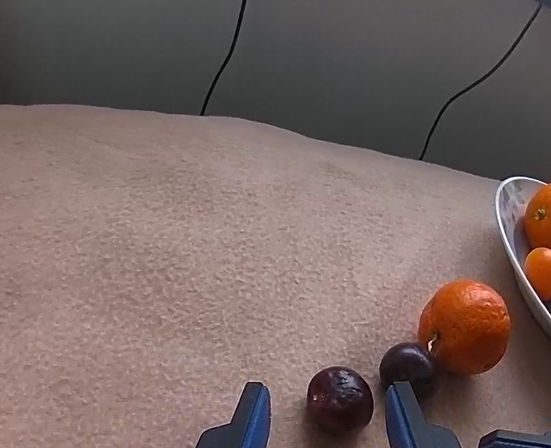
Input: Depth difference? the surface at column 222, row 26 vs. the dark red cherry seen at column 340, row 409. Tell me briefly.
Output: 212 mm farther.
Input: depth of the pink cloth seen at column 71, row 279
Tell me briefly.
Output: About 147 mm.
Input: Tell me if the mandarin seen at column 463, row 326 is beyond 200 mm from the camera. Answer yes or no.
Output: no
Input: Assess if the surface at column 54, row 404 is at a larger distance from the camera than the surface at column 512, row 90. Answer yes or no.
Output: no
Input: I want the one farther from the camera, the surface at column 402, row 76 or the surface at column 479, row 258. Tell me briefly.
Output: Farther: the surface at column 402, row 76
Input: Could you estimate how far the surface at column 420, row 66 is from the camera? Tell me briefly.
Output: Approximately 378 mm.
